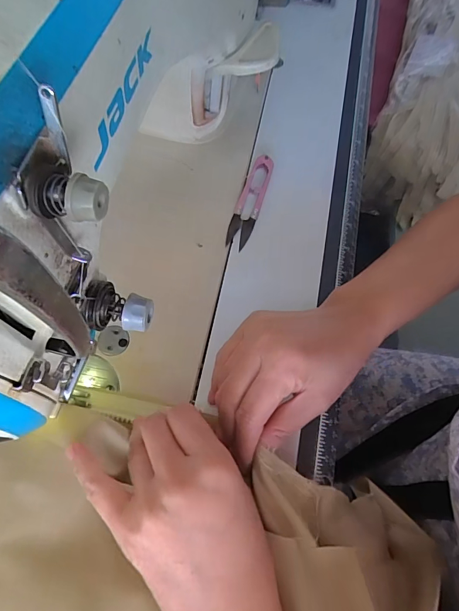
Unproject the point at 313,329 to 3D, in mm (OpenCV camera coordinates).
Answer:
(54, 15, 253)

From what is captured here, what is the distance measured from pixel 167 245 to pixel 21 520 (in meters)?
0.22

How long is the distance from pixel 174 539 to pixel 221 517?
0.080 ft

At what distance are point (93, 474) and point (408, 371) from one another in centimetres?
37.0

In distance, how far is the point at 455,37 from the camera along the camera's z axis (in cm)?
66.4

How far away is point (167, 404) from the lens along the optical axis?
28.9 cm

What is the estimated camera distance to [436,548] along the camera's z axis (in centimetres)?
30.9

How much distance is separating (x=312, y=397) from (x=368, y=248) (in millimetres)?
566

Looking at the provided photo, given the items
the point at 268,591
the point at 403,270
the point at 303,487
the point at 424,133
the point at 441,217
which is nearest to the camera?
the point at 268,591

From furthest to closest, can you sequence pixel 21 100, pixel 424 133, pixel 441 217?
pixel 424 133 > pixel 441 217 > pixel 21 100

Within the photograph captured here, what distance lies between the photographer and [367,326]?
26.9 centimetres

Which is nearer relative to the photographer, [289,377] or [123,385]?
[289,377]

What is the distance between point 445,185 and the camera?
61.9 cm

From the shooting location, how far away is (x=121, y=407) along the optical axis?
0.29m

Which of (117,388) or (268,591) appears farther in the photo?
(117,388)

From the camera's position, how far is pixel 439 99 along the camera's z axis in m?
0.62

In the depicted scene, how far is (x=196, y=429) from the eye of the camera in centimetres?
21.6

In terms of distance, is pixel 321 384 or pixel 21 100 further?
pixel 321 384

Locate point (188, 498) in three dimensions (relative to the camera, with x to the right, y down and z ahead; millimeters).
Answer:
(-20, 94, 190)

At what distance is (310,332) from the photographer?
0.25 m

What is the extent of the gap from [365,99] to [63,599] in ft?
1.60

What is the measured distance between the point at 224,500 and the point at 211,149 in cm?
31.7

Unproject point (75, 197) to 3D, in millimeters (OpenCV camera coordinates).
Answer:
(-46, -32, 117)
